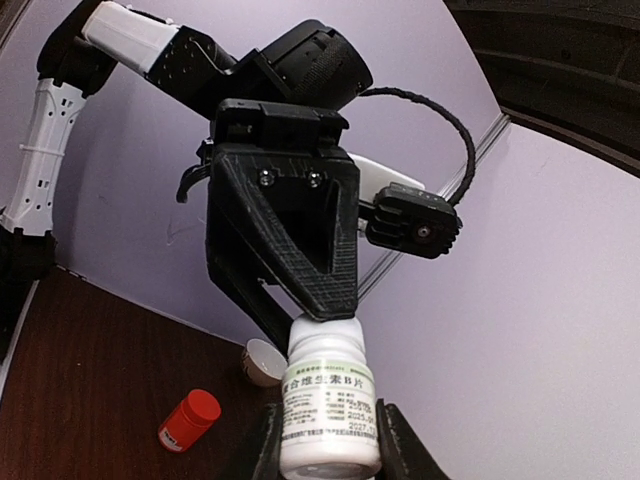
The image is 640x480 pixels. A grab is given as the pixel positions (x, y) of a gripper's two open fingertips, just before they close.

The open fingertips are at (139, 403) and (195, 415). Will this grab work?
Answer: No

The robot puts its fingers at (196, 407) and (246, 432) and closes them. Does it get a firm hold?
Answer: No

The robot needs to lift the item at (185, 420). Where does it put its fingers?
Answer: [[175, 397], [213, 433]]

